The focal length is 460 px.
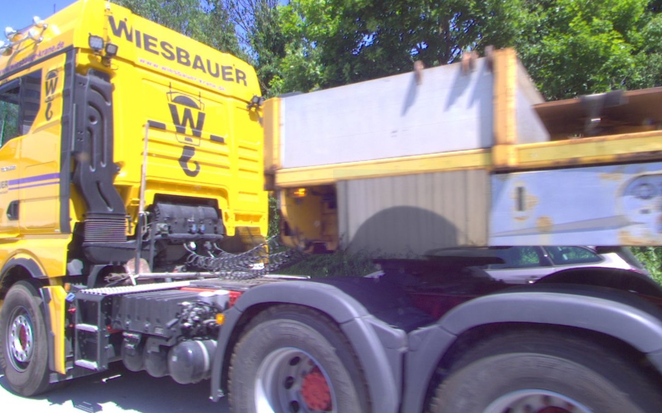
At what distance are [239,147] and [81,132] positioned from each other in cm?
184

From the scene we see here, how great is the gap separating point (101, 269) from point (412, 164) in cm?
342

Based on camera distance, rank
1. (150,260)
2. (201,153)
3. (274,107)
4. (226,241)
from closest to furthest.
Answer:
(274,107) → (150,260) → (201,153) → (226,241)

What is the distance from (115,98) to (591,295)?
174 inches

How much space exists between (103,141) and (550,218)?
388cm

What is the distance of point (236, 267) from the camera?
4.89 meters

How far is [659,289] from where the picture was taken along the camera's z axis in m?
3.03

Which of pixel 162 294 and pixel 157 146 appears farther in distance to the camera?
pixel 157 146

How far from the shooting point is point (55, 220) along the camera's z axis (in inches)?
165

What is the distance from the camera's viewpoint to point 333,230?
9.61 feet

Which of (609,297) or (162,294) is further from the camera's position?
(162,294)

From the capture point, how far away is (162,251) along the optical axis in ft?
16.2

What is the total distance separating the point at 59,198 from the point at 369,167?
322 centimetres

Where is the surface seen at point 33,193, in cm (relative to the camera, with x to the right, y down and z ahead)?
(-274, -11, 444)

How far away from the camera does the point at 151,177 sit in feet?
15.5

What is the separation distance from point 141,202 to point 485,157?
12.4 feet

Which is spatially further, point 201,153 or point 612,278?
point 201,153

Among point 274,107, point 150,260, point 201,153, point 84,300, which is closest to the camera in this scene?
point 274,107

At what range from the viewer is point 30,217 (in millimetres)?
4475

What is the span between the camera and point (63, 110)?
421 cm

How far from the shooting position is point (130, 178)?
4.53 m

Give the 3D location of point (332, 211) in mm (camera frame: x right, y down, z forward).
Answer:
(13, 30, 2887)

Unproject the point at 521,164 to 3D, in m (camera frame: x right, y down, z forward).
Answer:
(0.81, -0.17, 1.90)
